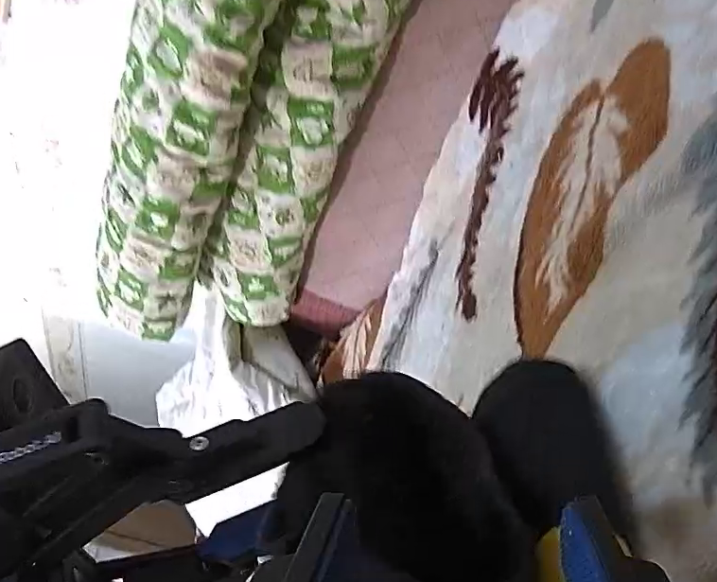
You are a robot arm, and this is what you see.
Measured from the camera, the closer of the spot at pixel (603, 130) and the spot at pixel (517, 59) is the spot at pixel (603, 130).
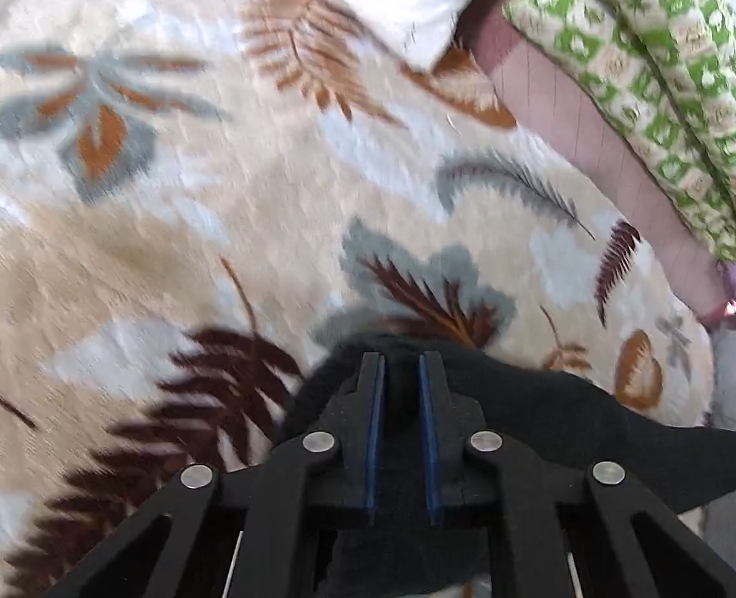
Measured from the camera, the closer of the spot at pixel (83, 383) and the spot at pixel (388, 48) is the spot at pixel (83, 383).
